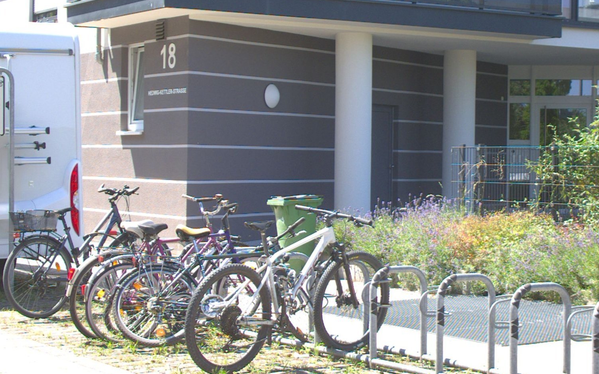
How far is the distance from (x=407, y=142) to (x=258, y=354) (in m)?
14.9

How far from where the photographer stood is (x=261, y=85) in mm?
20123

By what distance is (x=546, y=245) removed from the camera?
43.8 ft

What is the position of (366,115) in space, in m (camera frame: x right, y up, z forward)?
(1.03, 1.09, 20.81)

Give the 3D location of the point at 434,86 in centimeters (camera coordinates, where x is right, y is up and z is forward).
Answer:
(241, 178, 2433)

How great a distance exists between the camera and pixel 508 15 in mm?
20902

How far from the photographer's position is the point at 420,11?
20.0 meters

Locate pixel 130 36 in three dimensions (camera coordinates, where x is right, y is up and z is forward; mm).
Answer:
(-2579, 2287, 20867)

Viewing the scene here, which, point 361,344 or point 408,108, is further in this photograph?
point 408,108

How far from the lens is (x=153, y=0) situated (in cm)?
1859

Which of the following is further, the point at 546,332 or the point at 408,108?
the point at 408,108

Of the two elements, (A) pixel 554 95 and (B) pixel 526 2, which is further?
(A) pixel 554 95

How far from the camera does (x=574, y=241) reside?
1323 centimetres

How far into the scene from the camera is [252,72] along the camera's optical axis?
19.9 m

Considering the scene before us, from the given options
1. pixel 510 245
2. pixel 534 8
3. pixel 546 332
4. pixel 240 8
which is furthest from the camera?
pixel 534 8

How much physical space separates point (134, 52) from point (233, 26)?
2099 mm

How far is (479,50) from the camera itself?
77.4ft

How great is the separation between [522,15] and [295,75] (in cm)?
363

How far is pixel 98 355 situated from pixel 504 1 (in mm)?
12468

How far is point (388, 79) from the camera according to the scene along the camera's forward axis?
23.1 m

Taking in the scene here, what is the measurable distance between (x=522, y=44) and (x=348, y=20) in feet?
15.0

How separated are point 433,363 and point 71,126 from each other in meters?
6.24

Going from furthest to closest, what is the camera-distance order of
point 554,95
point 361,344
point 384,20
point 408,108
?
point 554,95
point 408,108
point 384,20
point 361,344
